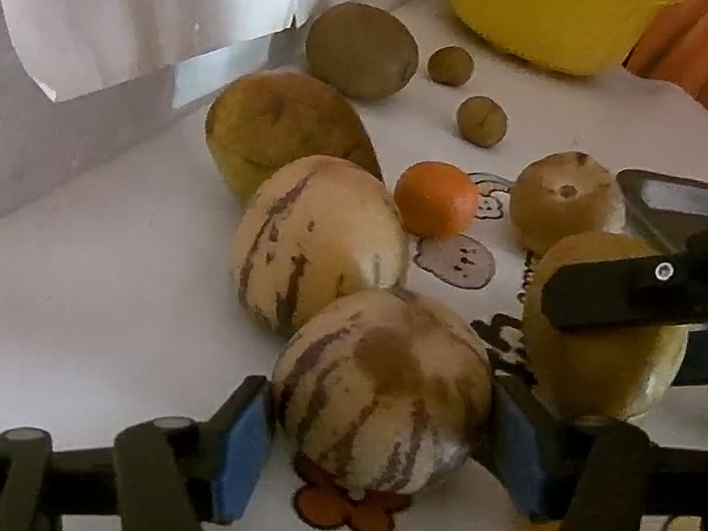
Across, is the striped melon @ (380, 401) bigger than 0.08 metres?
[A] Yes [B] No
-> B
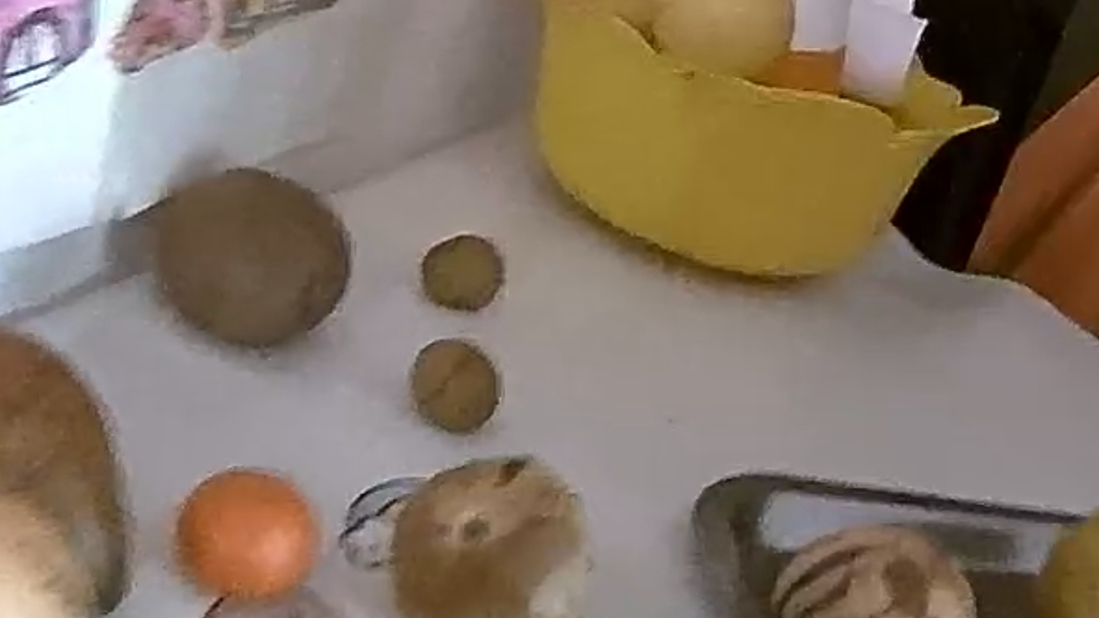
Across, is the brown kiwi @ (253, 258) bigger than 0.041 metres?
[A] No [B] Yes
-> B
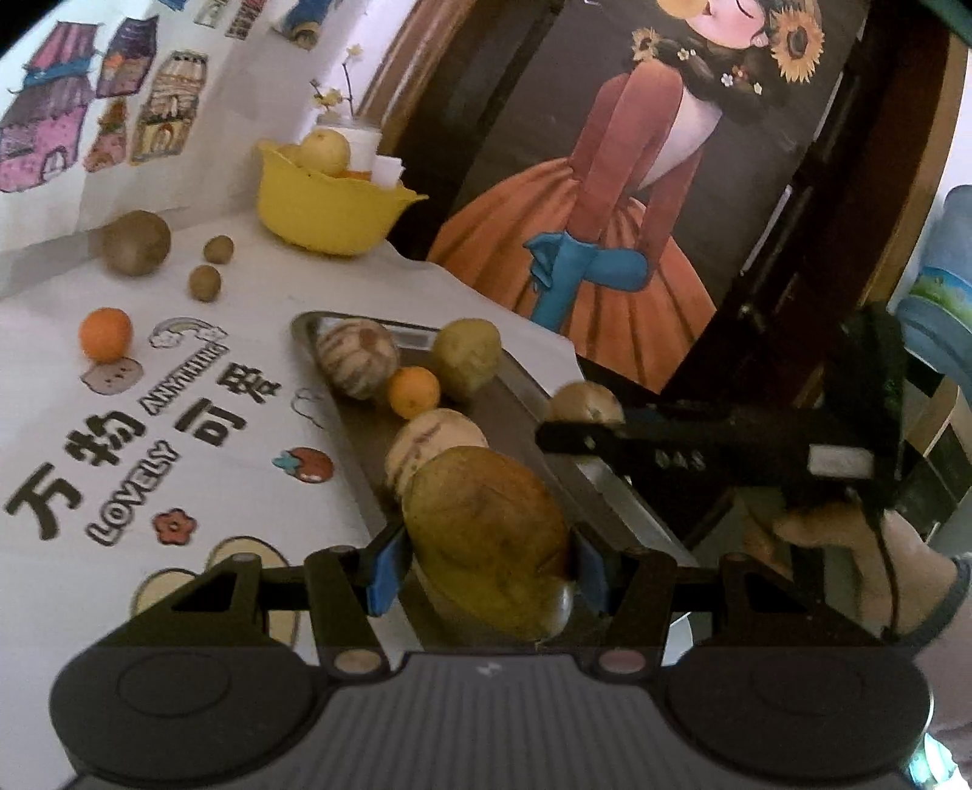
Across, is the big brown-green pear @ (486, 535) bigger than 0.02 metres?
[A] Yes [B] No
-> A
